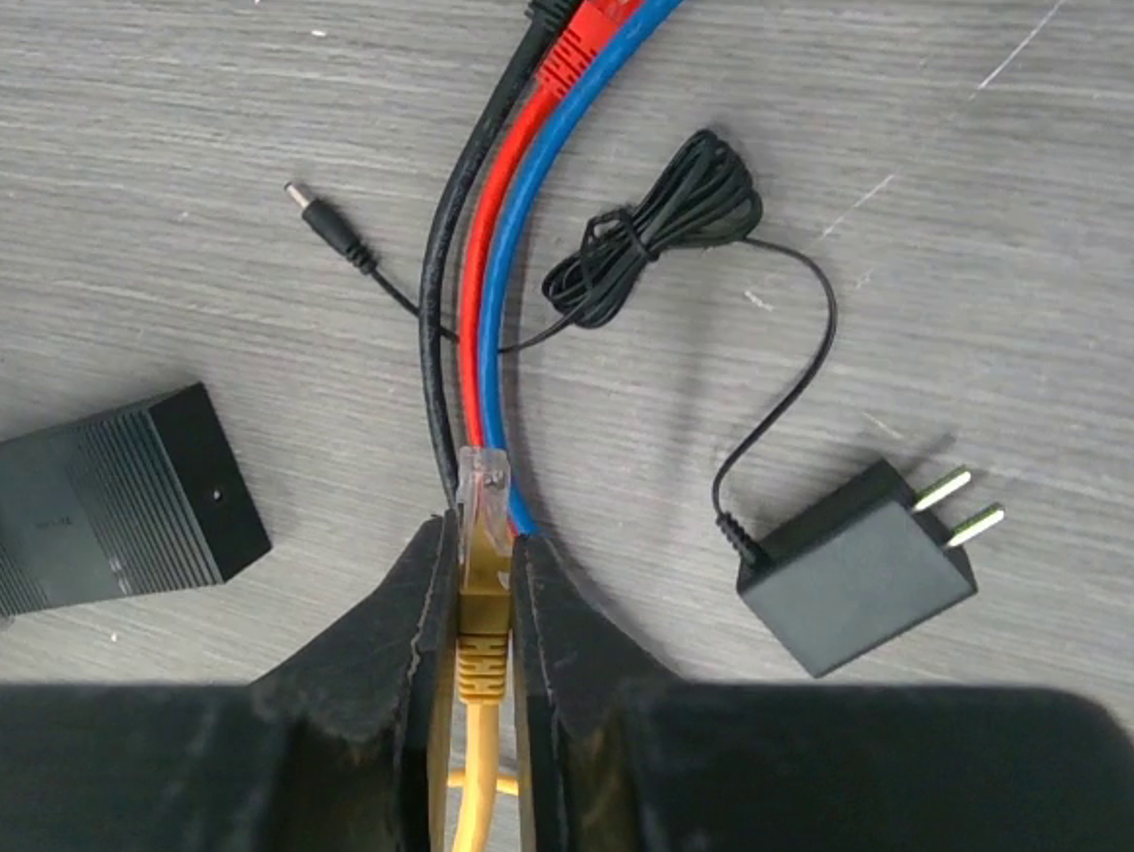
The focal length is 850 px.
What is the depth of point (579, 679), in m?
0.08
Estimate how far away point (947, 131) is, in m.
0.20
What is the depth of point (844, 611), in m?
0.22
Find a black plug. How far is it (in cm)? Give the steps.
Position in the image: (858, 570)
Endpoints: (833, 493), (917, 622)
Apparent size = √((917 - 833)² + (622 - 493)²) = 154 px
Real size ≈ 3.8 cm
Distance = focal length × real size / apparent size = 850 × 3.8 / 154 = 21.0 cm
